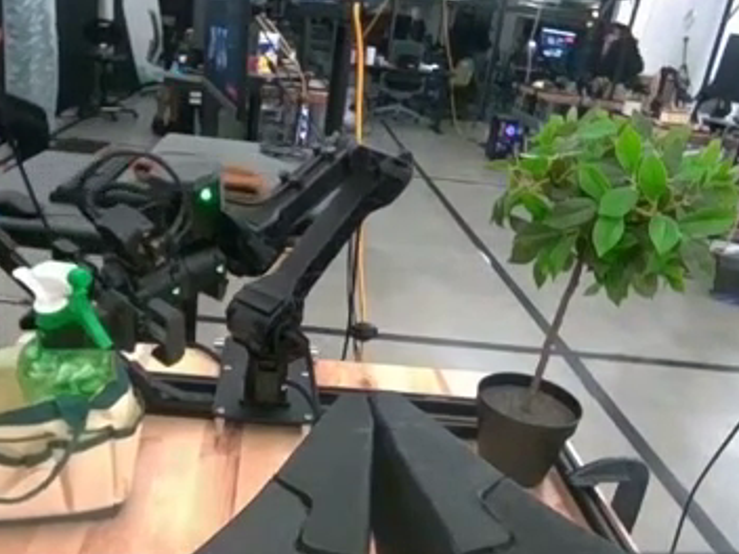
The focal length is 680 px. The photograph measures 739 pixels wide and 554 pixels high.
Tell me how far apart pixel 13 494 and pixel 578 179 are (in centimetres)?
57.8

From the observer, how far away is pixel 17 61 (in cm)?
449.1

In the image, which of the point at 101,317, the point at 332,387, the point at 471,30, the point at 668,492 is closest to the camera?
the point at 101,317

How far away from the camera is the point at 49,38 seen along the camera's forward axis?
183.89 inches

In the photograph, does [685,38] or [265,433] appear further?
[685,38]

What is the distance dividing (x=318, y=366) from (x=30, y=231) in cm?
60.7

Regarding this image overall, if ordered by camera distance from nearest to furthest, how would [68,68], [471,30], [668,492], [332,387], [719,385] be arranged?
[332,387] < [668,492] < [719,385] < [68,68] < [471,30]

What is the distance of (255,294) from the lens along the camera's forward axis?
0.80m

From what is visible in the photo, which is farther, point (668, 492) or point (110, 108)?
point (110, 108)

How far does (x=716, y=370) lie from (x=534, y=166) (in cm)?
300.3

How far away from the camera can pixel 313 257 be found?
32.14 inches

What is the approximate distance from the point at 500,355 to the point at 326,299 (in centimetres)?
87.7

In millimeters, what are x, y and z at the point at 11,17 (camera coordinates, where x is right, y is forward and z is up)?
(-2420, 4437, 1753)

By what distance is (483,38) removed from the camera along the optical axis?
5.99 m

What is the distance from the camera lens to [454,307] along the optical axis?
3523 millimetres

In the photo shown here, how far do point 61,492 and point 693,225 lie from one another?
0.61 m

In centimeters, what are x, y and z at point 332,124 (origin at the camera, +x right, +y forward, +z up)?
(-9.4, 167.7, 37.0)

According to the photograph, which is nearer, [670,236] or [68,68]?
[670,236]

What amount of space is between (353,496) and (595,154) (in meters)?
0.63

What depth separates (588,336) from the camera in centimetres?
341.6

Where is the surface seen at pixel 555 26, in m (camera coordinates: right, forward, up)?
(1.516, 5.869, 2.070)

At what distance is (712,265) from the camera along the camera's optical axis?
2.064 ft

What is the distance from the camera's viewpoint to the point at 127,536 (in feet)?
2.04
